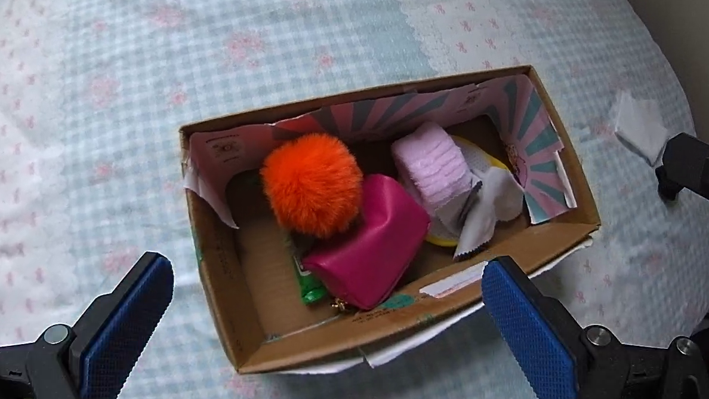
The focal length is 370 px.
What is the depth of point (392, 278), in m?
0.28
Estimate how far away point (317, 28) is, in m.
0.40
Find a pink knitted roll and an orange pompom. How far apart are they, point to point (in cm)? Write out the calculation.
Pink knitted roll: pixel (426, 157), depth ≈ 30.3 cm
Orange pompom: pixel (310, 176), depth ≈ 24.7 cm
Difference across the image ≈ 9.5 cm
Depth difference = 30.3 − 24.7 = 5.6 cm
Distance = √(difference across the image² + depth difference²) = √(9.5² + 5.6²) = 11.0 cm
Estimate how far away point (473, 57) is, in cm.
41.9
